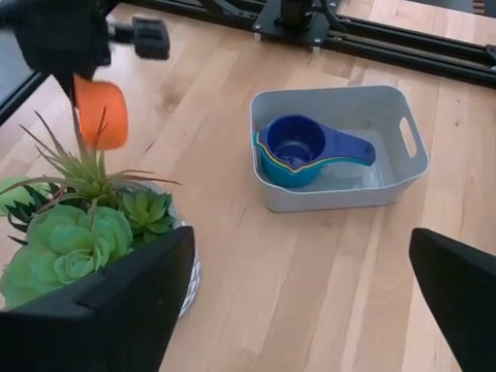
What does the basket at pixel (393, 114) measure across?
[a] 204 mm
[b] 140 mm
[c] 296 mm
a

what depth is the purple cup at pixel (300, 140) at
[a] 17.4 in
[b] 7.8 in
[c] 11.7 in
a

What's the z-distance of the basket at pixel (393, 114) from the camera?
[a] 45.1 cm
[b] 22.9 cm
a

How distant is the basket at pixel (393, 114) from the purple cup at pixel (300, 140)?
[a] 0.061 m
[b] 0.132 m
b

